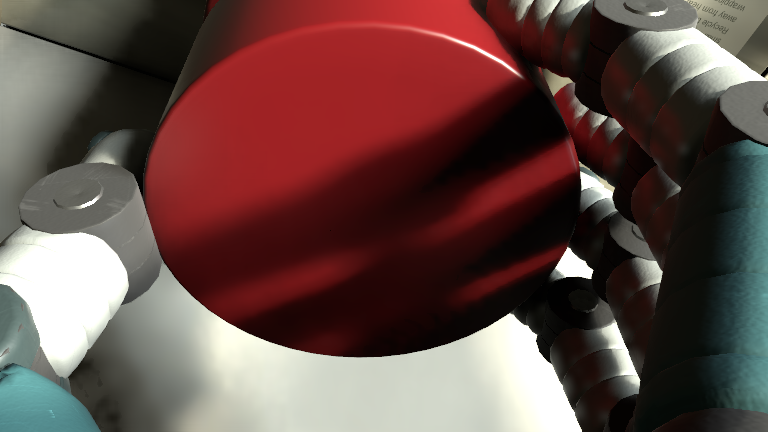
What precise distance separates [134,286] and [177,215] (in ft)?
0.052

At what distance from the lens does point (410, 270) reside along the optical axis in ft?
0.454

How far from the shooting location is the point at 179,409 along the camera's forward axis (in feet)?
0.784

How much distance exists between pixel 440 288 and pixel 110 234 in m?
0.068

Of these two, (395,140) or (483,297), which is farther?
(483,297)

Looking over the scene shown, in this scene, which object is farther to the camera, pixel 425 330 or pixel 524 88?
pixel 425 330

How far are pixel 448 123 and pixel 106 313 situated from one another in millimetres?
69

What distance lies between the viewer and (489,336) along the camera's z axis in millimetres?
335

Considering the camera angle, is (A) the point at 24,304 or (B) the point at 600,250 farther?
(B) the point at 600,250

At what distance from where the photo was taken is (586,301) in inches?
5.77

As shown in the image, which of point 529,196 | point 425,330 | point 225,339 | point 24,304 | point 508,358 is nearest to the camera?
point 24,304

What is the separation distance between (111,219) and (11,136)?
232 mm

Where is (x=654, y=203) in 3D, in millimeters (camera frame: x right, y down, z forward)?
(46, -2, 109)

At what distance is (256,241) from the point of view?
0.431ft

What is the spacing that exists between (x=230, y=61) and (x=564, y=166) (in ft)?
0.208

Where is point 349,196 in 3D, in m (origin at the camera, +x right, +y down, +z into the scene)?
(-0.007, -0.004, 0.125)

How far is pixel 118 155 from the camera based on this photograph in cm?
12.8

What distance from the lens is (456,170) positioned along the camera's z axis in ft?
0.398

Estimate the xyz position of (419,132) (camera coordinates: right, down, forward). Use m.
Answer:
(0.006, -0.015, 0.115)

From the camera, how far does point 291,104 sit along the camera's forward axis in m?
0.111

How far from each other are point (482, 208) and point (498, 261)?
0.052 feet

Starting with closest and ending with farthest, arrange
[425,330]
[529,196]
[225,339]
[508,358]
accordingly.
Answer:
[529,196], [425,330], [225,339], [508,358]

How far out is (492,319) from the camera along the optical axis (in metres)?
0.150
